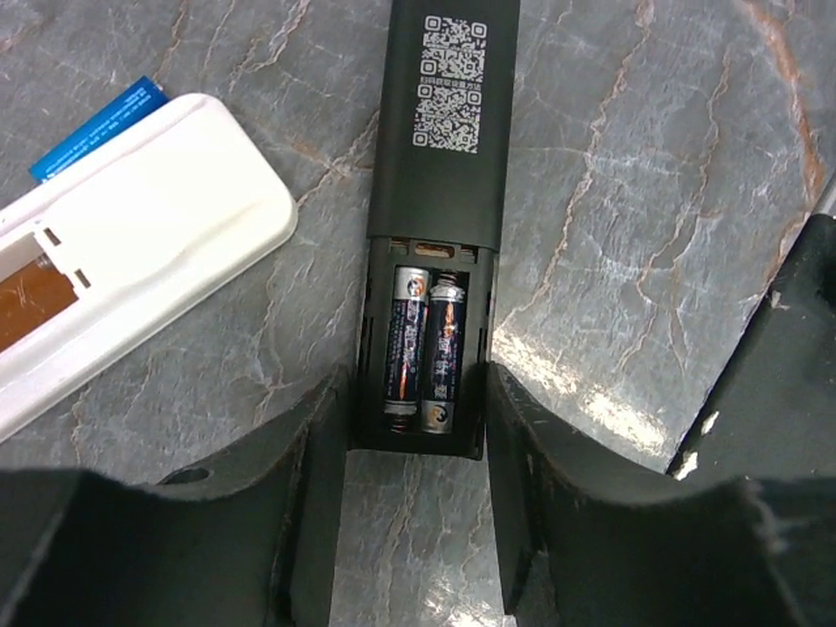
Suppose a gust pushed the black remote seen at [438, 157] rightward in the camera's view. Would that bring it nearer to the blue battery seen at [98, 127] side to side?
A. no
B. yes
Answer: A. no
As a shutter curtain closes across the frame starting from the right, which is hidden last, the black remote seen at [438, 157] or the blue battery seen at [98, 127]?
A. the black remote
B. the blue battery
Answer: B. the blue battery
Drag the white remote seen at [132, 250] horizontally toward the nearest side edge of the frame. Which of its sides is at the back, right or left?
A. right
B. left
Answer: A. right
If the robot turns its camera a little to the right, does the white remote seen at [132, 250] move toward the middle of the view?
A. no
B. yes
Answer: A. no
